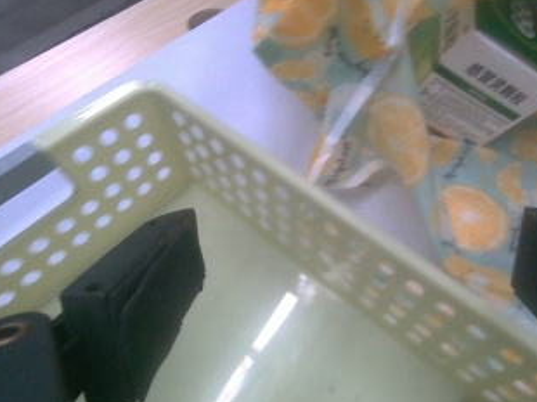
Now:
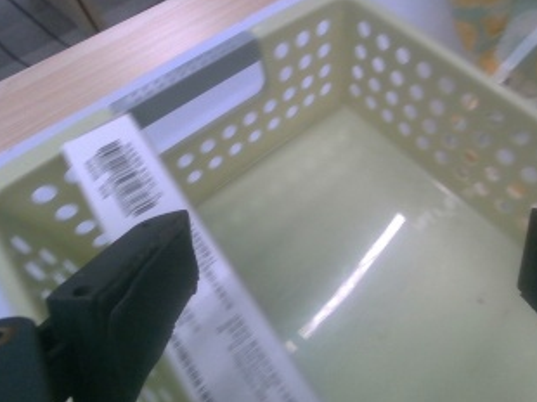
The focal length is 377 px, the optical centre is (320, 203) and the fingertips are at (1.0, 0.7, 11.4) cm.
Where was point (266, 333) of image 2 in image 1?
out of view
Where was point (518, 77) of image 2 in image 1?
[356, 140]
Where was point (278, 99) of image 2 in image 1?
[98, 199]
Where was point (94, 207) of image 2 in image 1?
out of view
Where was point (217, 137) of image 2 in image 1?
[23, 254]
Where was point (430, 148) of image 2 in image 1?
[272, 229]
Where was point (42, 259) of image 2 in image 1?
out of view
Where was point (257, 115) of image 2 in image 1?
[74, 220]
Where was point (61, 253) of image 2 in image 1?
out of view
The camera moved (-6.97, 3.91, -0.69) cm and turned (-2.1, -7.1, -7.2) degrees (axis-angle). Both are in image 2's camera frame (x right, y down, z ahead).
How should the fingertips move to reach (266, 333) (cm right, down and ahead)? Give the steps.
In image 1: out of view, so can't triangulate
Estimated depth ≈ 11.2 cm
Right of the camera = (x - centre x) · depth / focal length = (266 - 320) · 11.2 / 377 = -1.6 cm
Down from the camera = (y - centre y) · depth / focal length = (333 - 203) · 11.2 / 377 = 3.9 cm
Offset = (right, down, depth) - fingertips = (-1.6, 3.9, 11.2) - (1.0, 0.7, 11.4) = (-2.6, 3.2, -0.2) cm
Between the fingers? no
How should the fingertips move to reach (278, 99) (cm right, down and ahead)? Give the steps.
In image 1: (98, 199)
Lens distortion: small
With the camera's turn undone = (98, 199) rotated by (2.1, 7.1, 7.2) degrees = (159, 162)
Parallax in x = 159 - 278 = -119 px
Pixels from centre = 159 - 320 = -161 px
Depth = (focal length · move right - pixels from centre · move ahead) / parallax = (377 · (-6.97) - (-161) · (-0.69)) / (-119) = (-2627.69 - 111.09) / (-119) = -2738.78 / (-119) = 23.0 cm
Right of the camera = (x - centre x) · depth / focal length = (278 - 320) · 23.0 / 377 = -2.6 cm
Down from the camera = (y - centre y) · depth / focal length = (99 - 203) · 23.0 / 377 = -6.3 cm
Offset = (right, down, depth) - fingertips = (-2.6, -6.3, 23.0) - (1.0, 0.7, 11.4) = (-3.6, -7.0, 11.6) cm
Between the fingers? no
